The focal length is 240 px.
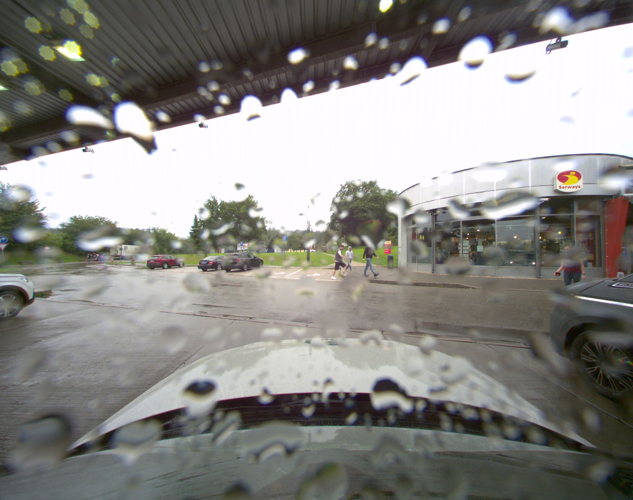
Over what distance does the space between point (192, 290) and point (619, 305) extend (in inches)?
437

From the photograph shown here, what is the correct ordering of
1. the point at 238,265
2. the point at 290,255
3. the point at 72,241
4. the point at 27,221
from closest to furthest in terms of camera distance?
1. the point at 238,265
2. the point at 290,255
3. the point at 27,221
4. the point at 72,241

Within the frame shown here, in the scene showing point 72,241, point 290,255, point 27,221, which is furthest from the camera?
point 72,241

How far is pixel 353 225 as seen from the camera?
4694 centimetres

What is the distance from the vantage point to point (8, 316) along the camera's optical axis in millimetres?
5508

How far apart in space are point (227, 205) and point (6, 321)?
4750cm

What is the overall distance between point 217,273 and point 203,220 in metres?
39.9

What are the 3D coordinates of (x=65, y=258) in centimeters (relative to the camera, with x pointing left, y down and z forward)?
(5322, 206, 4934)

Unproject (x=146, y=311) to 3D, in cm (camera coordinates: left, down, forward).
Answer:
(454, 162, 618)

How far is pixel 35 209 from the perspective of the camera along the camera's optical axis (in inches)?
1680

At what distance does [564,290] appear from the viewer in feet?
9.33

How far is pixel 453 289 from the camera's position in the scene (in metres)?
9.01

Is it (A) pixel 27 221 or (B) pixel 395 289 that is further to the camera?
(A) pixel 27 221

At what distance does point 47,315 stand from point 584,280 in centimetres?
1048

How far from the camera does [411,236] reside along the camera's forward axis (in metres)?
16.8

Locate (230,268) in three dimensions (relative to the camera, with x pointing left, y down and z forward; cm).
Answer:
(749, 163, 1971)

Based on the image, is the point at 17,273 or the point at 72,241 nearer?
the point at 17,273

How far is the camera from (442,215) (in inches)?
615

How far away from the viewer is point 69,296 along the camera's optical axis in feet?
28.6

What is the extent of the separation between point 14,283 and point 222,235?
47511 mm

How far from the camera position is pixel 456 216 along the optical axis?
15.8 metres

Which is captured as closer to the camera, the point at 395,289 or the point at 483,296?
the point at 483,296

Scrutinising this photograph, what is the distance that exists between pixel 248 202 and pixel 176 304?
5027cm
